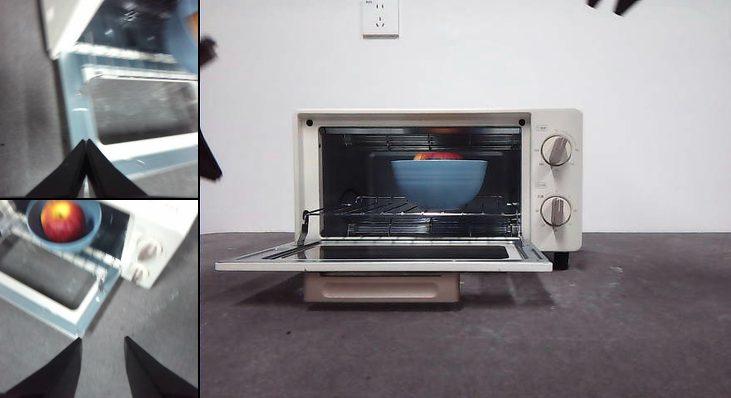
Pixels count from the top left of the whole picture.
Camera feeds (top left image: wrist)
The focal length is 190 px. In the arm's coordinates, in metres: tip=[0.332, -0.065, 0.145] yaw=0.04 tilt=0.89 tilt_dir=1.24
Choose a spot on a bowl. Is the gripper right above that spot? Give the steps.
Bowl: at (186, 54)
Spot straight below the gripper: (45, 166)
Error right in the picture ≈ 0.170 m
Error up in the picture ≈ 0.150 m
Picture right, in the arm's axes = (cos(yaw), sin(yaw)) = (cos(0.04), sin(0.04)) = (0.999, 0.040)
Picture up, in the arm's axes = (-sin(yaw), cos(yaw)) = (-0.040, 0.999)
Move = error right · picture right + error up · picture up = 0.170 · (0.999, 0.040) + 0.150 · (-0.040, 0.999) = (0.164, 0.157) m
Target = tip + move = (0.332, -0.065) + (0.164, 0.157) = (0.496, 0.092) m
Distance to move = √(0.164² + 0.157²) = 0.227 m
Lined up (within 0.02 m)? 0.227 ≥ 0.02, so no
